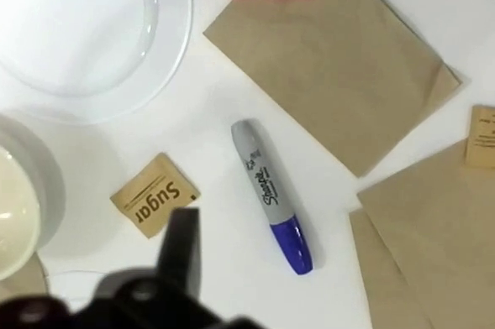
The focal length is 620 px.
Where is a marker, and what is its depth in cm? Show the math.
Pixel: (263, 180)
Endpoints: (240, 121), (306, 274)
Apparent span = sqrt((306 - 240)**2 + (274 - 121)**2) = 167 px
Actual span ~ 13.7 cm
Distance = focal length * actual span / apparent span = 620 * 13.7 / 167 = 50.9 cm
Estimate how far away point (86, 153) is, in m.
0.50
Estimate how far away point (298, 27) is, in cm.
45.0
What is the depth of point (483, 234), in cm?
49.4
